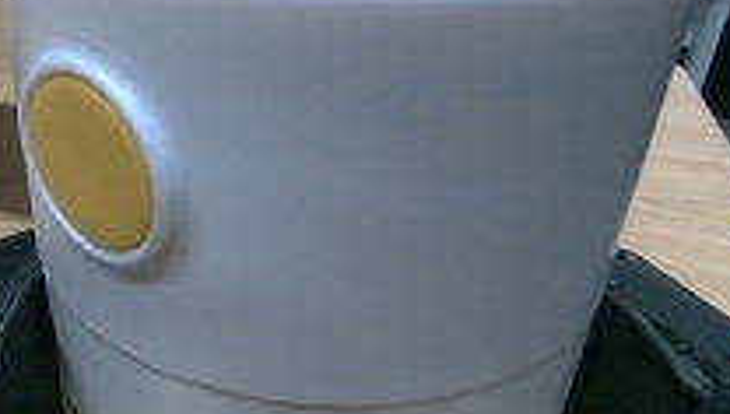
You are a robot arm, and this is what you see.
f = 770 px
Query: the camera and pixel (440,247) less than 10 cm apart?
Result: yep
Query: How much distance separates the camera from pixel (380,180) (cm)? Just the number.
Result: 5.5
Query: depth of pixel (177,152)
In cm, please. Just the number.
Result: 5.4
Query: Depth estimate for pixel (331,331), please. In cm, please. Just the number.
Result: 6.1
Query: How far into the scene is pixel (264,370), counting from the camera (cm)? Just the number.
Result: 6.2
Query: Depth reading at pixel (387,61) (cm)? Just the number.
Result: 5.0
